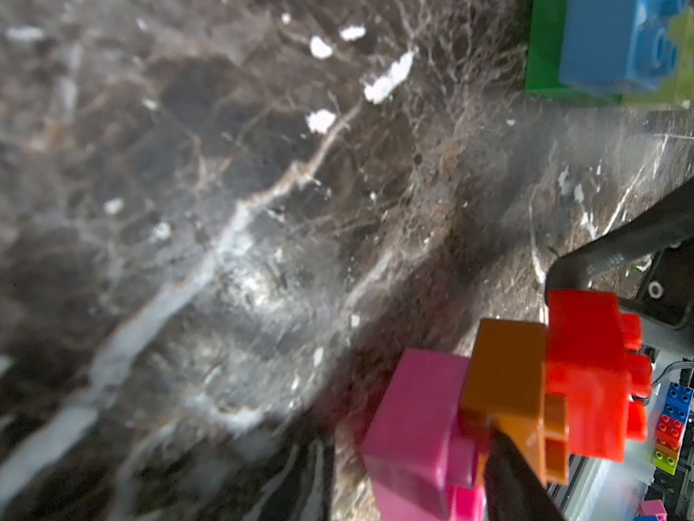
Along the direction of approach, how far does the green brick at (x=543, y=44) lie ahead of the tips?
Still 8.4 cm.
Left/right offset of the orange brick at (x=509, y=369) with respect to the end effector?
Best guess: 2.7 cm right.
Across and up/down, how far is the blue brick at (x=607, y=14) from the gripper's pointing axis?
Shift 5.5 cm right and 8.9 cm up.
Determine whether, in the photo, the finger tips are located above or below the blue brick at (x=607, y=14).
The finger tips appear below the blue brick at (x=607, y=14) in the photo.
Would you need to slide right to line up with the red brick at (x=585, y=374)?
yes
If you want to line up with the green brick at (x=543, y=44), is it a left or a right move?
Right for the green brick at (x=543, y=44).
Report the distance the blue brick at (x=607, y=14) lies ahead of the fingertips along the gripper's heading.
I'd say 5.4 cm.
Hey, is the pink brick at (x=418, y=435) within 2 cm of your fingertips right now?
yes
